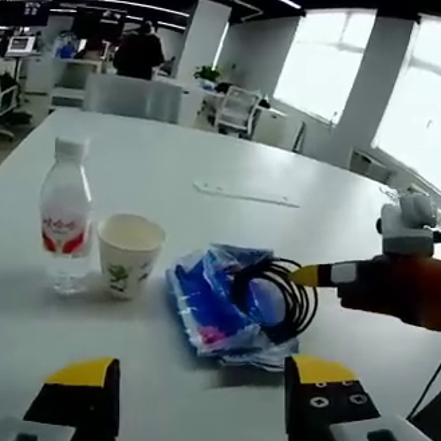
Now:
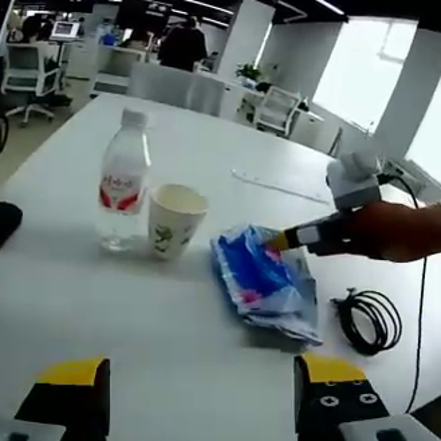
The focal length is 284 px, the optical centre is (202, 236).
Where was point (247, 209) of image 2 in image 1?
[211, 226]
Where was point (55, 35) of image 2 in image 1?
[11, 51]
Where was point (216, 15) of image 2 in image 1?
[172, 18]
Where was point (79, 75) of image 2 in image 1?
[38, 90]
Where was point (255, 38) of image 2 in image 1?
[212, 38]
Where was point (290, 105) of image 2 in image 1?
[250, 103]
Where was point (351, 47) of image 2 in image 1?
[310, 41]
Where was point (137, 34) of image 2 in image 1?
[92, 43]
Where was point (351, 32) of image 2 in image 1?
[309, 26]
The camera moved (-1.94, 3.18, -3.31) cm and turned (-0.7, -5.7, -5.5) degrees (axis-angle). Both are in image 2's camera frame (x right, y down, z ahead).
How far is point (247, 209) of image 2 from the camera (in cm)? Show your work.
Match in image 1: (211, 226)
Lens distortion: small
Without the rotation = (211, 226) rotated by (0.7, 5.7, 5.5) degrees = (241, 225)
Disparity in y = 225 − 209 = 16 px
Pixels from centre = 225 − 236 = -11 px
Depth = (focal length × move down − pixels from centre × move ahead) / disparity = (284 × 3.18 − (-11) × (-3.31)) / 16 = (903.12 − 36.41) / 16 = 866.71 / 16 = 54.2 cm
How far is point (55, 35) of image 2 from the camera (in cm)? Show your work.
Match in image 1: (11, 51)
Lens distortion: too large to triangulate
Depth ≈ 248.8 cm
